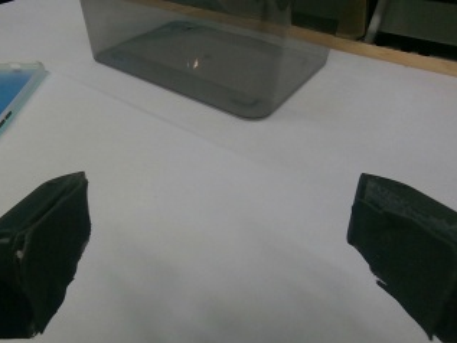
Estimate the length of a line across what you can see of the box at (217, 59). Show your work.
Actual size: about 25.0 cm
Opposite edges: (95, 59), (326, 59)
Apparent size = 326 - 95 = 231 px
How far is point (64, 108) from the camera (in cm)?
28.7
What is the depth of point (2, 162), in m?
0.235
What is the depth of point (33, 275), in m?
0.065
